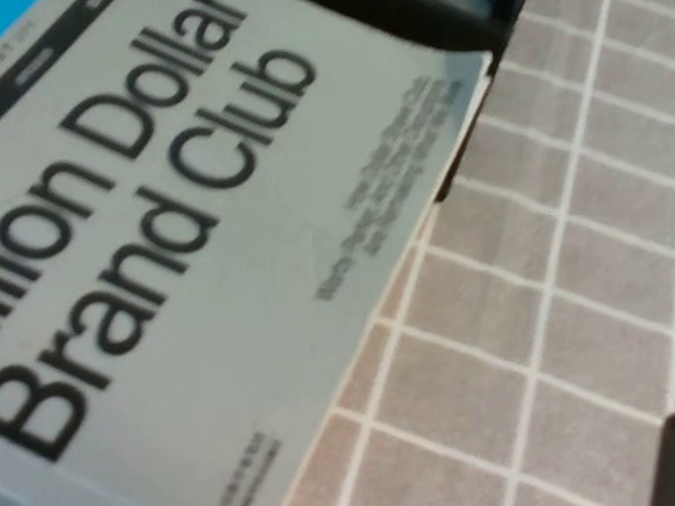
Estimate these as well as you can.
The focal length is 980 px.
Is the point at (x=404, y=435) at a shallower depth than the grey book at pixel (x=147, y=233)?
no
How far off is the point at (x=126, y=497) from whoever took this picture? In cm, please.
20.7 centimetres
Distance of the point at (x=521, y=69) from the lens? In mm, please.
449 millimetres
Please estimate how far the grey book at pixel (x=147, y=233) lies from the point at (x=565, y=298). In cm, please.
18.8 centimetres
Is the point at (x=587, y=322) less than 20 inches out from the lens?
yes
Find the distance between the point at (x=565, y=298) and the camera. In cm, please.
37.5 centimetres
